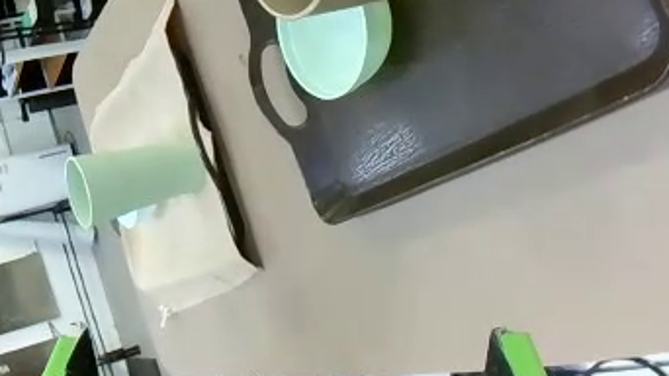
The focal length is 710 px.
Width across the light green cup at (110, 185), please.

7.1 centimetres

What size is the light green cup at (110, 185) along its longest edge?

16.3 centimetres

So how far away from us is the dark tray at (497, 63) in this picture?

47.1 centimetres

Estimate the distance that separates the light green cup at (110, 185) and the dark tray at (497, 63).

47.4 centimetres

